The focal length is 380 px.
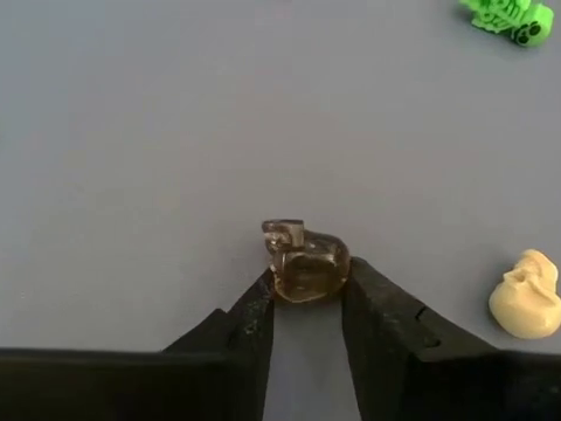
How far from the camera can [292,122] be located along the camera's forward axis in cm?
12.7

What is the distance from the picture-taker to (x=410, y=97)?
0.446 feet

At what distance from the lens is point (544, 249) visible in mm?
123

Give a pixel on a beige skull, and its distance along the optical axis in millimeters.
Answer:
(528, 294), 105 millimeters

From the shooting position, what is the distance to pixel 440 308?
112 millimetres

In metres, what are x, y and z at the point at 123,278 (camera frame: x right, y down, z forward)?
(-0.044, 0.019, 0.104)

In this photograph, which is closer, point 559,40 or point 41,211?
point 41,211

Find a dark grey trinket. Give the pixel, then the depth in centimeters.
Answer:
(304, 262), 9.8 centimeters

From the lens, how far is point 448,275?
4.57 inches

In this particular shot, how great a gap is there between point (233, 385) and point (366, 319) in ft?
0.154

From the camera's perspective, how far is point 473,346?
0.203 ft

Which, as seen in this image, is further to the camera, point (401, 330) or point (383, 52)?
point (383, 52)

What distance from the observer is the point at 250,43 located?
0.444ft

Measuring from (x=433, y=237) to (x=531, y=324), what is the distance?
33 mm

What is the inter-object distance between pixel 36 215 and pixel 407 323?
0.103 m

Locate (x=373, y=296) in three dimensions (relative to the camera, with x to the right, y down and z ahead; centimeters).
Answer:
(2.0, 1.8, 8.1)

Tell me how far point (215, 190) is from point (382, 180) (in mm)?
53

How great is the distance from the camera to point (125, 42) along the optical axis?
12.9cm

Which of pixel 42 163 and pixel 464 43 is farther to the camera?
pixel 464 43
